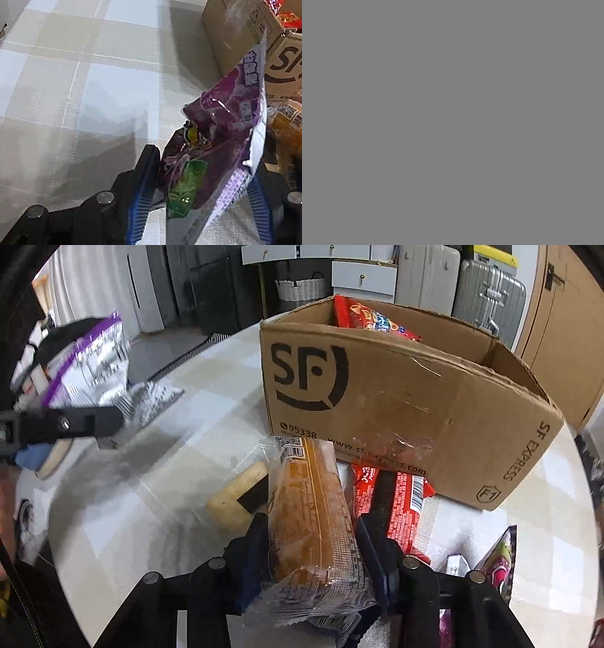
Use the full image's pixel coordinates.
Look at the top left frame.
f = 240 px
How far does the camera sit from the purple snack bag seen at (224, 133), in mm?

97

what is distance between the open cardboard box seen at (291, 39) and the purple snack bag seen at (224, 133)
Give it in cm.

12.5

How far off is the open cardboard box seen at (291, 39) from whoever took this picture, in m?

0.161

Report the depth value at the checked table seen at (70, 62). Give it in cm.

23.9

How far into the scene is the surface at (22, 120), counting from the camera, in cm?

20.0

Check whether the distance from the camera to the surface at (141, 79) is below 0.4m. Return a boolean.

True

